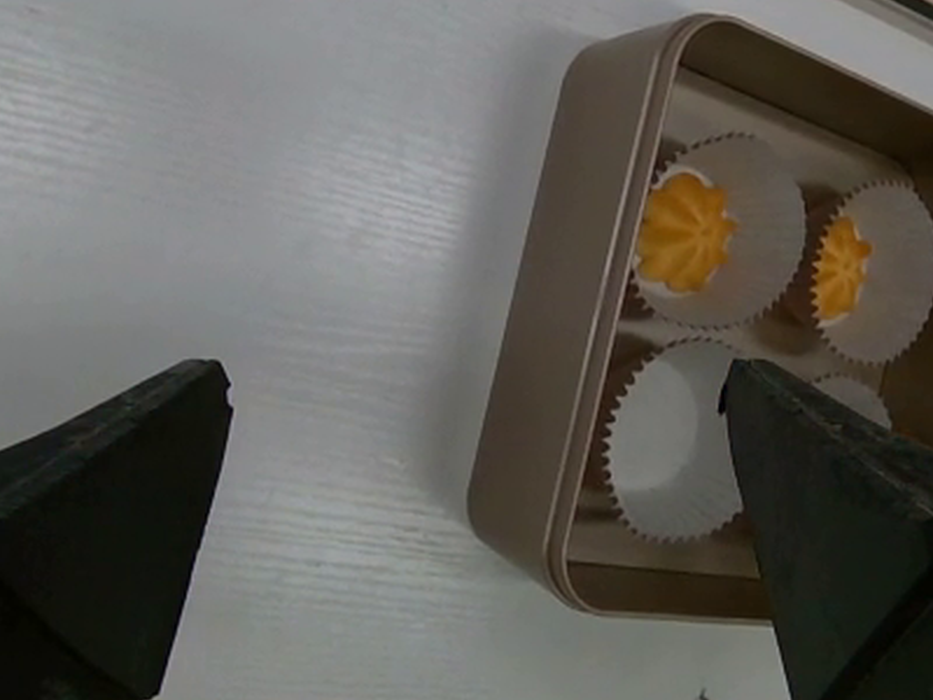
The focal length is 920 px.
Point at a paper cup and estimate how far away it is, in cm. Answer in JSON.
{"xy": [672, 484], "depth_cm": 33.3}
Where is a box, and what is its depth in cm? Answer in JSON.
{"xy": [656, 89], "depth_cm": 26.8}
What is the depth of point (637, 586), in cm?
30.7
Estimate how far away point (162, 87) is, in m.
0.253
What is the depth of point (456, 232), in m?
0.297
